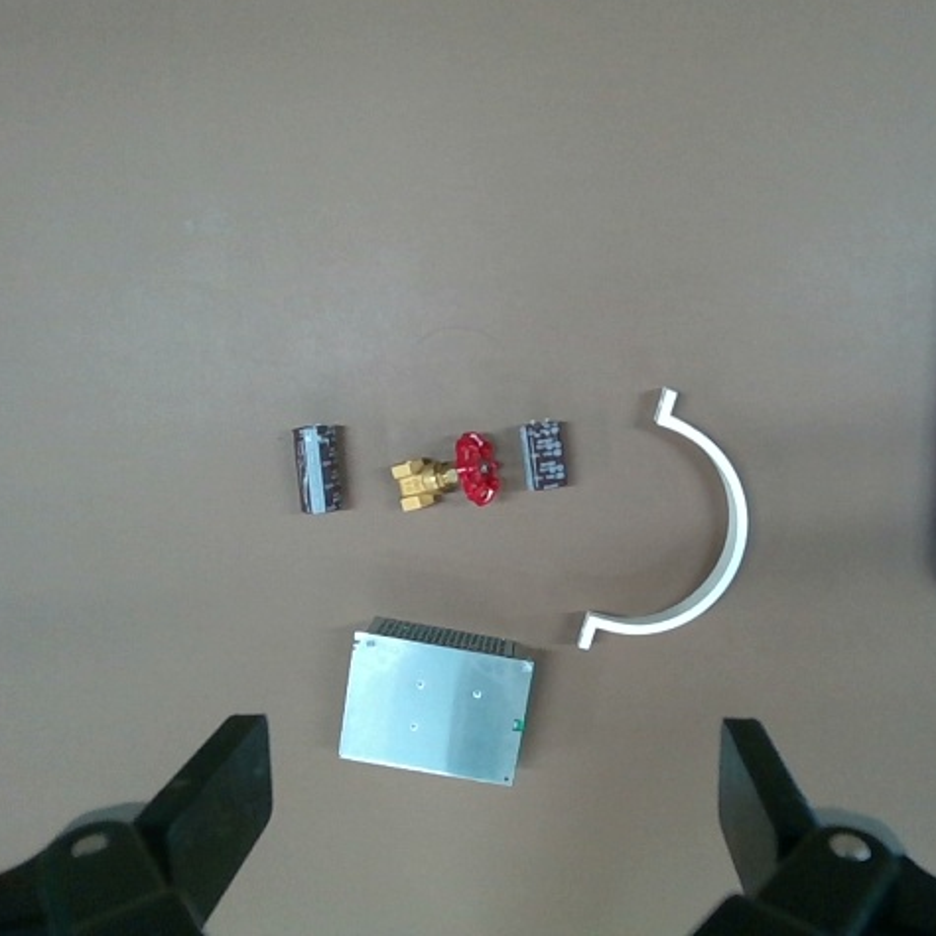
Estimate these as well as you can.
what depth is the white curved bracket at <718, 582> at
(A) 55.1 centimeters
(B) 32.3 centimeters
(A)
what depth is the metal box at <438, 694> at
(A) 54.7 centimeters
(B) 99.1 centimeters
(A)
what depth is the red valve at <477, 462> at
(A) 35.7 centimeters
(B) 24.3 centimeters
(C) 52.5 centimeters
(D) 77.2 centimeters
(C)
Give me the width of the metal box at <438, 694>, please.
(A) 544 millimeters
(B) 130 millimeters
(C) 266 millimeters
(B)
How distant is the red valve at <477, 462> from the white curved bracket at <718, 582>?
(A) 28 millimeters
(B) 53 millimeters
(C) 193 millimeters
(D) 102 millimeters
(C)
